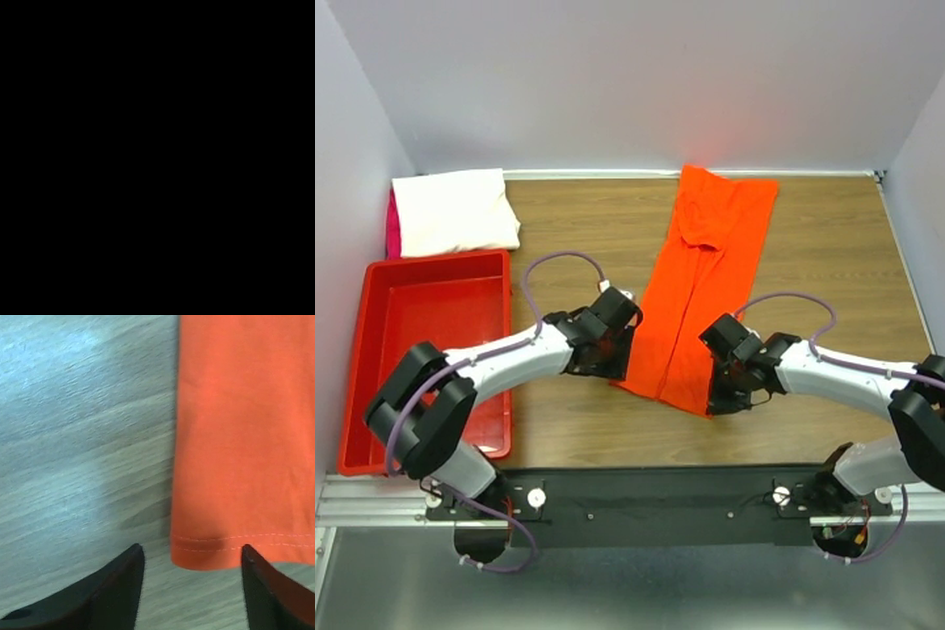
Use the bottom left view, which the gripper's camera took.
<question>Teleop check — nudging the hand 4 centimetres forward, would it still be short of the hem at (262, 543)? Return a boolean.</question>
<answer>false</answer>
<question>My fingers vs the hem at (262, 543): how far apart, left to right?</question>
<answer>Probably 3.7 centimetres right.</answer>
